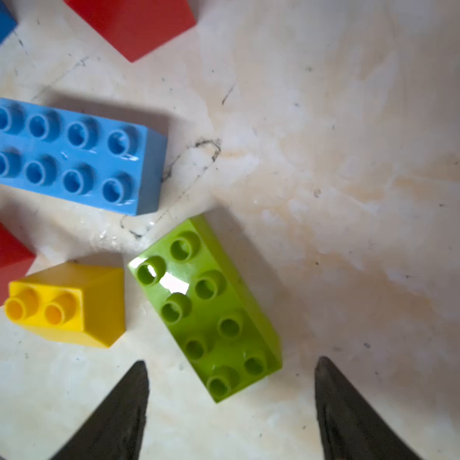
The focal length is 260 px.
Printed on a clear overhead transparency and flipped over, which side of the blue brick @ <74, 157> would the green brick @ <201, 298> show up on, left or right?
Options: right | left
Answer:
left
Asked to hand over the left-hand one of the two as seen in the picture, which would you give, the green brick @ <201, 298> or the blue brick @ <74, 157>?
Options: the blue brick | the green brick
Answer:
the blue brick
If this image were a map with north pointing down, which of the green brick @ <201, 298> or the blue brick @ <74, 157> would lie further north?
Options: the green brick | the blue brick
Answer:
the green brick
